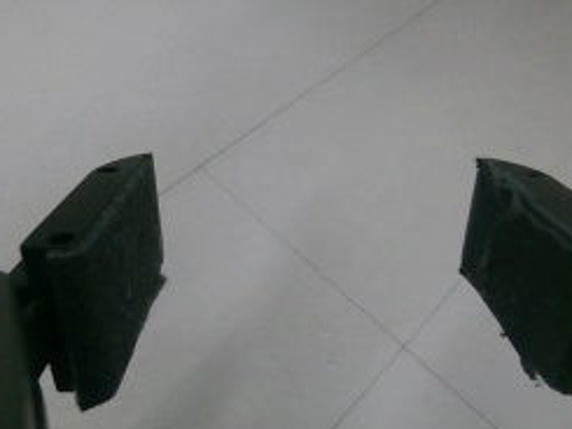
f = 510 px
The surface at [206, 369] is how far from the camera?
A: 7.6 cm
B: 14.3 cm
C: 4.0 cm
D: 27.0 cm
B
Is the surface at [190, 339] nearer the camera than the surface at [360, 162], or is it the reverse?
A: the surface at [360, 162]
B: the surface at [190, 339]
B
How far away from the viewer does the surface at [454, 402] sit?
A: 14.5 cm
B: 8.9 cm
A
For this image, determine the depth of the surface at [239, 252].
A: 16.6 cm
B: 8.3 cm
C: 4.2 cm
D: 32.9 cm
A
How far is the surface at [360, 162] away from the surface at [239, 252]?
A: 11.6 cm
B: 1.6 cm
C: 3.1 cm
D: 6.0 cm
D
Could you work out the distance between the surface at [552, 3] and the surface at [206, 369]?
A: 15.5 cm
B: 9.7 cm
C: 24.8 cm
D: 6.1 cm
C
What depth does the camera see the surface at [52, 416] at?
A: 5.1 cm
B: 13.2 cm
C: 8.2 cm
B
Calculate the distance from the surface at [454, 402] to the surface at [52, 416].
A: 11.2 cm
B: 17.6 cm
A
